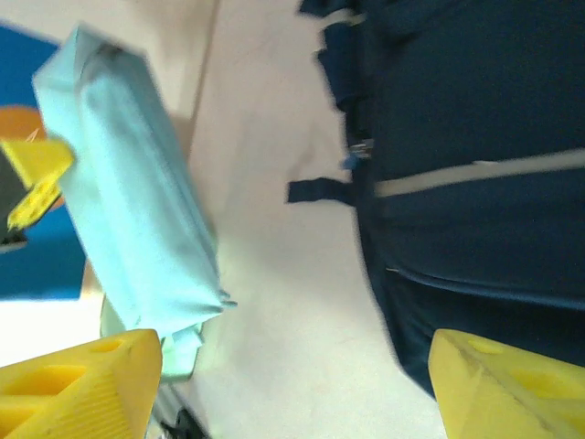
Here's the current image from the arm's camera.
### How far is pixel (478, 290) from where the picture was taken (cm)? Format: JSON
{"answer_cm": 14.3}

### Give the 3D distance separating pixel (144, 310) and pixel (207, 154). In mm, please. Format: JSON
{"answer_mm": 361}

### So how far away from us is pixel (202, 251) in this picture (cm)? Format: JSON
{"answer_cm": 28.5}

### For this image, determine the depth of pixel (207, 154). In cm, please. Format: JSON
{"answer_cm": 59.1}

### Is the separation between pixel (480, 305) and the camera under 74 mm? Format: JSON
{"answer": false}

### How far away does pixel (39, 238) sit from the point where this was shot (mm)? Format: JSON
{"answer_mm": 576}

